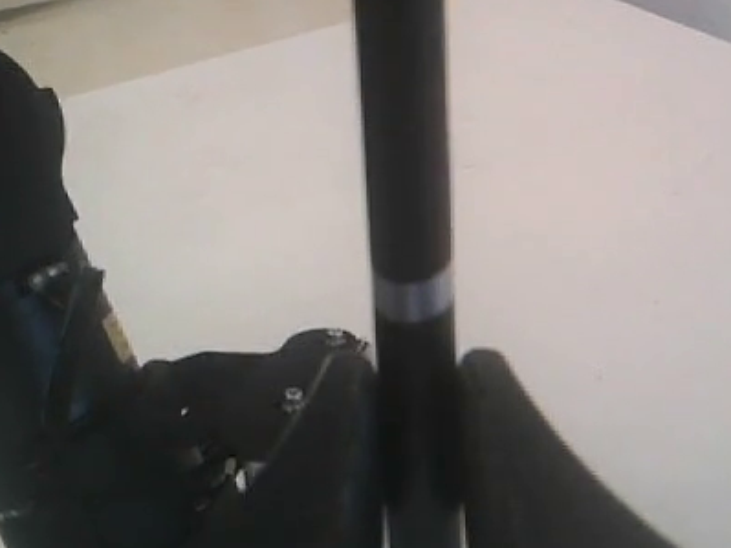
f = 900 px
<question>From where this photo was taken, how far away is the spot at <273, 30>?
A) 22 inches
B) 43 inches
C) 12 inches</question>
<answer>B) 43 inches</answer>
<question>which one is more distant the brush at <398, 55> or the spot at <532, 83>
A) the spot at <532, 83>
B) the brush at <398, 55></question>
<answer>A) the spot at <532, 83></answer>
<question>Which one is less deep in the scene, the spot at <261, 312> or the spot at <429, 116>?
A) the spot at <429, 116>
B) the spot at <261, 312></question>
<answer>A) the spot at <429, 116></answer>
<question>Pick the farther one: the spot at <541, 380> or the spot at <10, 290>.
A) the spot at <10, 290>
B) the spot at <541, 380></question>
<answer>B) the spot at <541, 380></answer>
<question>Depth to the spot at <642, 145>, please.
A) 27 inches
B) 52 inches</question>
<answer>A) 27 inches</answer>
